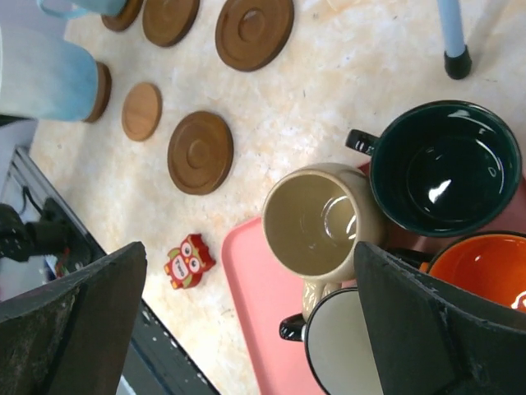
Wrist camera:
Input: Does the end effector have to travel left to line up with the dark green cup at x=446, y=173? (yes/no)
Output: no
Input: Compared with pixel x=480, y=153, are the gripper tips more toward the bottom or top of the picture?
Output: bottom
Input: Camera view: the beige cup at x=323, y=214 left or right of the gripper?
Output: right
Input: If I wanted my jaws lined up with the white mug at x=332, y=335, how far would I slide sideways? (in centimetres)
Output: right: 5.7
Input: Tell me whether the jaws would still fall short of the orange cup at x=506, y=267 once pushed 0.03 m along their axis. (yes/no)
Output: yes
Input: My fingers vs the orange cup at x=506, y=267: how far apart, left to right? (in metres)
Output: right: 0.189
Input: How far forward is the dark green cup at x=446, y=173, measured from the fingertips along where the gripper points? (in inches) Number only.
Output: 4.9
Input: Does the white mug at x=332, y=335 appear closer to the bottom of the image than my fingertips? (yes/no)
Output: yes
